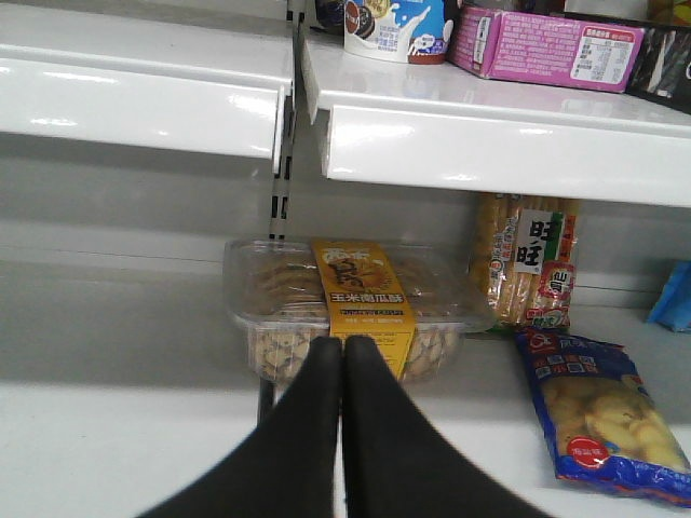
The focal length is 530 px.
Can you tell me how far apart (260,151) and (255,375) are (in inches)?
12.92

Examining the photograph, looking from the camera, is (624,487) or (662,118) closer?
(662,118)

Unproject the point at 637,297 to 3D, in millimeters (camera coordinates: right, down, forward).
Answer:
(390, 73, 712)

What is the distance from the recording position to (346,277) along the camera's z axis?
49.4cm

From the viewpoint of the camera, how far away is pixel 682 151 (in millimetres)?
224

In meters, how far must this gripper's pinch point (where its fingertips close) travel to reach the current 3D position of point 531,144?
0.140

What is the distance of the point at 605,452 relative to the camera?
1.367 ft

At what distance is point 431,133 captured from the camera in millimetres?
210

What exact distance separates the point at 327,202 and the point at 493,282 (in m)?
0.209

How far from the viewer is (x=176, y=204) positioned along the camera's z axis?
609 mm

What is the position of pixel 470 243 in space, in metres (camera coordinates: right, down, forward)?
(0.154, 0.001, 0.650)

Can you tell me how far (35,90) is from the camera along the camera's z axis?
211 millimetres

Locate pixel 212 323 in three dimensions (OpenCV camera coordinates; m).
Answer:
(-0.141, 0.087, 0.569)

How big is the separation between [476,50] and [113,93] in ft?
0.650

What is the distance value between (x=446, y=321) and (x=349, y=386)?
0.380m

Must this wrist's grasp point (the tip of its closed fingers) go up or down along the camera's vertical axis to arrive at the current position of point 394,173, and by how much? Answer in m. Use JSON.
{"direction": "up", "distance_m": 0.057}

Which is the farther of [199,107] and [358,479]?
[199,107]

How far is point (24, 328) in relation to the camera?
524mm

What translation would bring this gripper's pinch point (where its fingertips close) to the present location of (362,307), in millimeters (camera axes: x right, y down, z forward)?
(15, 25, 333)

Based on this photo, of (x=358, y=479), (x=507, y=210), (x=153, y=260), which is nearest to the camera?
(x=358, y=479)

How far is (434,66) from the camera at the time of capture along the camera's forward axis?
0.332 m

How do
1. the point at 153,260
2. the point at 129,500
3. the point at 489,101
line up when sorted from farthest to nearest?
the point at 153,260 > the point at 129,500 > the point at 489,101

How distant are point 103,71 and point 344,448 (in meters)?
0.181

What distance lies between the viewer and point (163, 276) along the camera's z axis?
25.03 inches

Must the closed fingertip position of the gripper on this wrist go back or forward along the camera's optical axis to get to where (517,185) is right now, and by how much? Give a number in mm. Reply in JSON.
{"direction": "forward", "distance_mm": 98}

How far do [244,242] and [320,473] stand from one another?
19.48 inches

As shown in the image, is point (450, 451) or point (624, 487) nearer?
point (450, 451)
